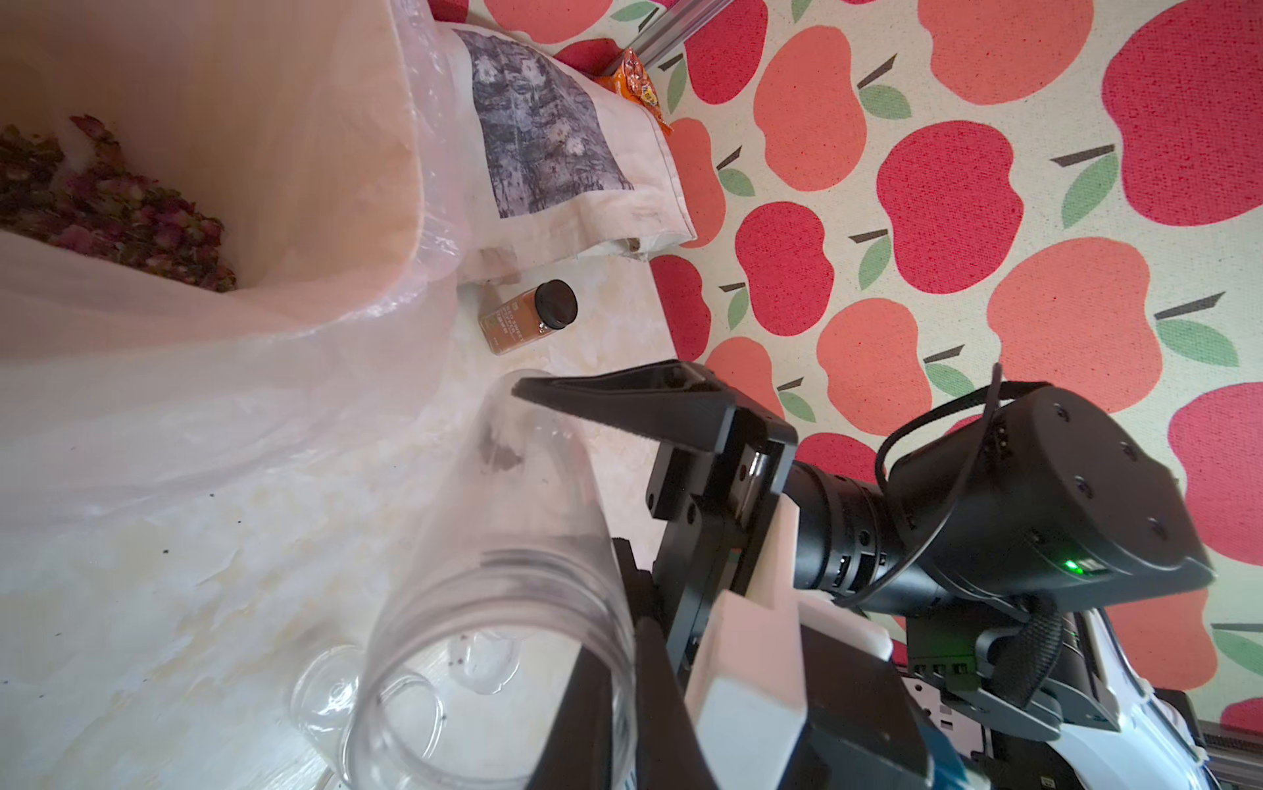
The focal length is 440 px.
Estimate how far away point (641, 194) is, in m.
0.508
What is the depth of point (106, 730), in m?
0.244
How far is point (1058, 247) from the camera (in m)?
0.485
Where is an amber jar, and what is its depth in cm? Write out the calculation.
Pixel: (541, 311)
Endpoints: (519, 294), (539, 337)
Apparent span = √((539 - 519)² + (337 - 294)²) = 47 px
True span ≈ 4.2 cm
Distance from the camera = focal length · true span / apparent span = 440 · 4.2 / 47 = 39.3 cm
